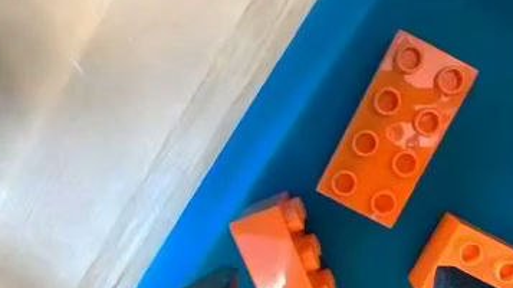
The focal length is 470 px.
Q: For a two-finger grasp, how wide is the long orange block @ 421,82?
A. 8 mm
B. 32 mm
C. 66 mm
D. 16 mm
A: B
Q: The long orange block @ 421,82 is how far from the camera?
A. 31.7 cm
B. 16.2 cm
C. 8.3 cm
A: B
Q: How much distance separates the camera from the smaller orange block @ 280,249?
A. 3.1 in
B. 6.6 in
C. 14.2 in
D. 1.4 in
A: B
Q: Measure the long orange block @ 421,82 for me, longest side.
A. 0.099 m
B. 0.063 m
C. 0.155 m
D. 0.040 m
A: B
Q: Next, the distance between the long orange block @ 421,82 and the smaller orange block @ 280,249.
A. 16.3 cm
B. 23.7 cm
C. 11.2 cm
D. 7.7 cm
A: D
